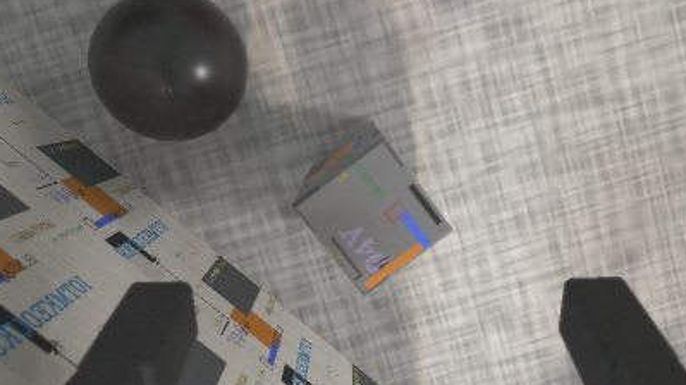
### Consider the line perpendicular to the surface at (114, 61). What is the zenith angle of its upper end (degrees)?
approximately 25 deg

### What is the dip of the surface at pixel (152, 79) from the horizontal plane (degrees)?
approximately 11 deg

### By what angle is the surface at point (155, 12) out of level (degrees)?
approximately 37 deg

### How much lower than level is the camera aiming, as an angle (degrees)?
approximately 81 deg

